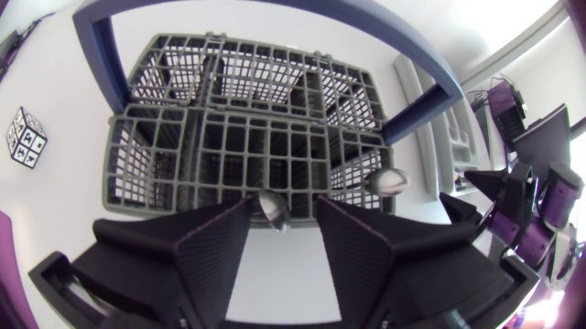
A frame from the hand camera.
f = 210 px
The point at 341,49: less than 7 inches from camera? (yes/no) No.
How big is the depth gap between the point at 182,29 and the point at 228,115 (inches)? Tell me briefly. The point at 182,29 is 6.0 inches farther back.
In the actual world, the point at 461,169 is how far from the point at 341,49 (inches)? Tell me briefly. It comes to 16.1 inches.
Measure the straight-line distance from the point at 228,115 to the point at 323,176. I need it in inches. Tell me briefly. Just about 3.0 inches.
